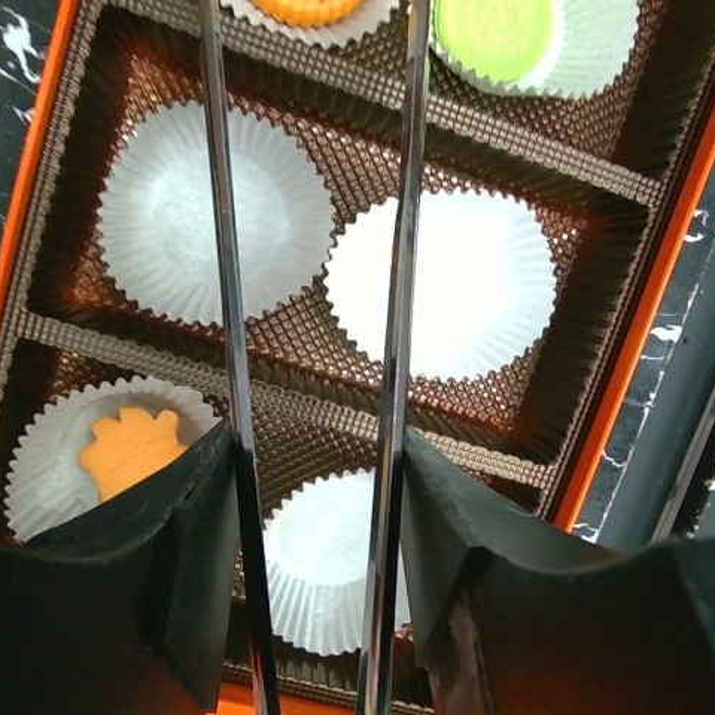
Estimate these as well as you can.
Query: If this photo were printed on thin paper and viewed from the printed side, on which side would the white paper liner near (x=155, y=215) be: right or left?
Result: left
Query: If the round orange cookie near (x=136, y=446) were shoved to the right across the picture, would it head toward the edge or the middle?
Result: the middle
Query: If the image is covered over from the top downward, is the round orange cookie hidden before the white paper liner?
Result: no
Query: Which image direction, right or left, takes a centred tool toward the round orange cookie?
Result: left
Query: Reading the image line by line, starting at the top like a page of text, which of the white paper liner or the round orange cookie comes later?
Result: the round orange cookie
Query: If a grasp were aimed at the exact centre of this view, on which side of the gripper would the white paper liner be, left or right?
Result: left
